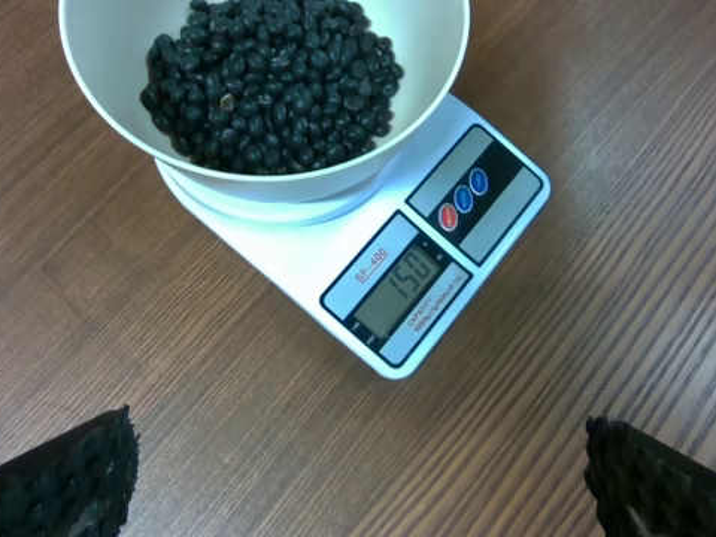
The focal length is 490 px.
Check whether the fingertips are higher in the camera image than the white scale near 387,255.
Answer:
No.
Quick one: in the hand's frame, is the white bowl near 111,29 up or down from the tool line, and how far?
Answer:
Up: 2.9 inches.
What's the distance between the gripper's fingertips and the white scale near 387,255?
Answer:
6.8 inches.
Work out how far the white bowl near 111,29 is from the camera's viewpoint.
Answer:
8.5 inches.
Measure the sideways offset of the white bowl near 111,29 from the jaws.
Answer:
Left: 4.6 inches.
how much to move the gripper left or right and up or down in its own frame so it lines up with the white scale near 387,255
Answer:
Right: 0.3 inches, then down: 1.4 inches.
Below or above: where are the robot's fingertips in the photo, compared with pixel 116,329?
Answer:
Below.
